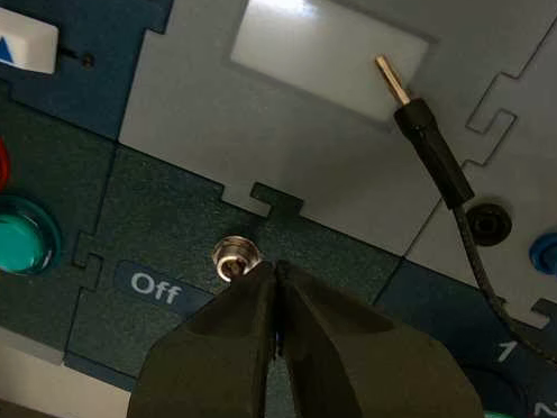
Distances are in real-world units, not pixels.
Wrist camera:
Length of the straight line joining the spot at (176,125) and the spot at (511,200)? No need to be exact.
The straight-line distance between the spot at (176,125) and the spot at (511,200) is 10 cm.

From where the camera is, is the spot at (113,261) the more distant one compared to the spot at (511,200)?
Yep.

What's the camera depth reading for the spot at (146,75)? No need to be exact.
The spot at (146,75) sits 14 cm from the camera.

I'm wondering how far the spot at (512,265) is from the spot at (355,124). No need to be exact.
The distance from the spot at (355,124) to the spot at (512,265) is 7 cm.

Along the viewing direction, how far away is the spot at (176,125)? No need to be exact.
The camera is separated from the spot at (176,125) by 14 cm.

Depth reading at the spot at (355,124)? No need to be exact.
The spot at (355,124) lies at roughly 14 cm from the camera.

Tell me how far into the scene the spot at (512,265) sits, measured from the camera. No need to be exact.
The depth at the spot at (512,265) is 16 cm.

